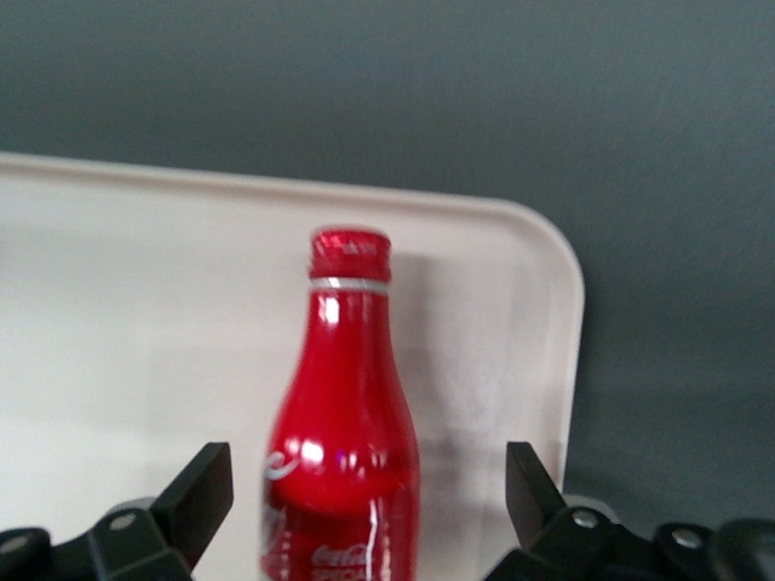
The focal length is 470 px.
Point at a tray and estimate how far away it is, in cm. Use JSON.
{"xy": [154, 283], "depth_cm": 20.8}
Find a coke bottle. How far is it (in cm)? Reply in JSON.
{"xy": [340, 507], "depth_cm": 14.0}
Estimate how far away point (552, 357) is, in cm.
18.1
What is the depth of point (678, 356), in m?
0.177
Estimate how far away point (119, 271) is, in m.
0.211
